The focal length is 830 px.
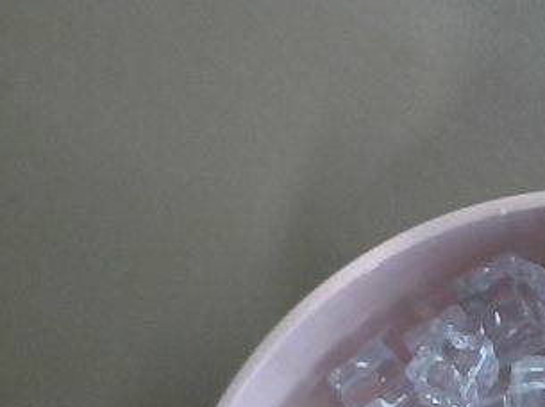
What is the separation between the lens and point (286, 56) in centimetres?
29.6

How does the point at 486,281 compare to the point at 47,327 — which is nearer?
the point at 486,281

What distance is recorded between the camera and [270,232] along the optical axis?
0.964 ft

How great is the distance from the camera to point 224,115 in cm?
29.9

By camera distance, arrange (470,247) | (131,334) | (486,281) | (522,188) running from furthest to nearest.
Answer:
1. (131,334)
2. (522,188)
3. (486,281)
4. (470,247)

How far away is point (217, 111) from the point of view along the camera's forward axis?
0.30 metres

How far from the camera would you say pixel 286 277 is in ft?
0.96

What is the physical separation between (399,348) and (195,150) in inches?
4.17

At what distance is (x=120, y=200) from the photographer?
30.5 centimetres

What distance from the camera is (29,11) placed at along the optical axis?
31.5 centimetres

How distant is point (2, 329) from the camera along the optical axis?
1.021 ft

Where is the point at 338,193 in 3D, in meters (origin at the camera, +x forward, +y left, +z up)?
(0.290, -0.023, 0.003)

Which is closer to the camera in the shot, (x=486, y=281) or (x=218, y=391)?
(x=486, y=281)

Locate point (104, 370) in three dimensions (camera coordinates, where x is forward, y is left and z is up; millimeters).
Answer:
(303, 59, -59)

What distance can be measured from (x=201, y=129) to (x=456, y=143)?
0.298 ft

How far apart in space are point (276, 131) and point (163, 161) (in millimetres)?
42

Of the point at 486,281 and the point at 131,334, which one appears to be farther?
the point at 131,334

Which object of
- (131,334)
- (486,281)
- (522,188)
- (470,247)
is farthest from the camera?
(131,334)

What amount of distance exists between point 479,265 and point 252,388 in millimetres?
77

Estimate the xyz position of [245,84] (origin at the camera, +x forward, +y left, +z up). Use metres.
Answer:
(0.299, 0.009, 0.042)

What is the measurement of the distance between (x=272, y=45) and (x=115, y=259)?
0.310 feet

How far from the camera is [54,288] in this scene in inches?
12.14
